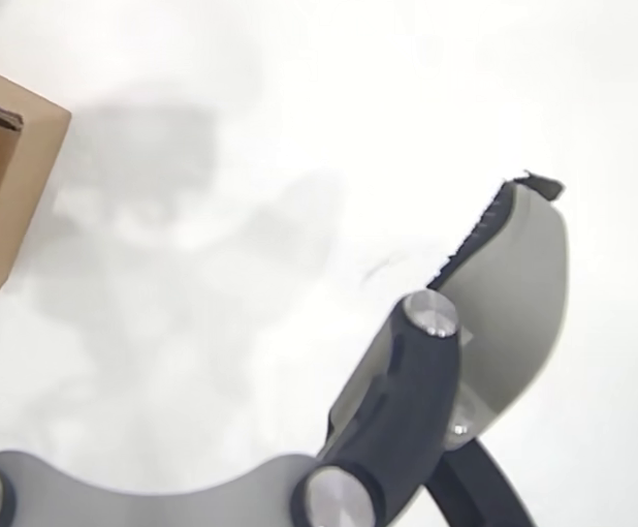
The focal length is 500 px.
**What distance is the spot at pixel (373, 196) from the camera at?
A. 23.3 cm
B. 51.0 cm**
A

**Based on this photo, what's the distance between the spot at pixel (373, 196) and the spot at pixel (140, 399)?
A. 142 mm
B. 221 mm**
A

